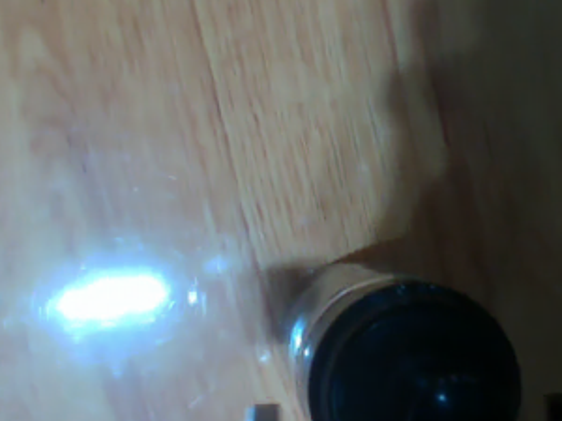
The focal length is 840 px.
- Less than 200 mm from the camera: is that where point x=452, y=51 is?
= no
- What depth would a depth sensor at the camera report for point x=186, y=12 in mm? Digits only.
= 361
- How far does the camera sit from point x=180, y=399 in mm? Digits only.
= 359
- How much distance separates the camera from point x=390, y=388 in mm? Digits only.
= 229
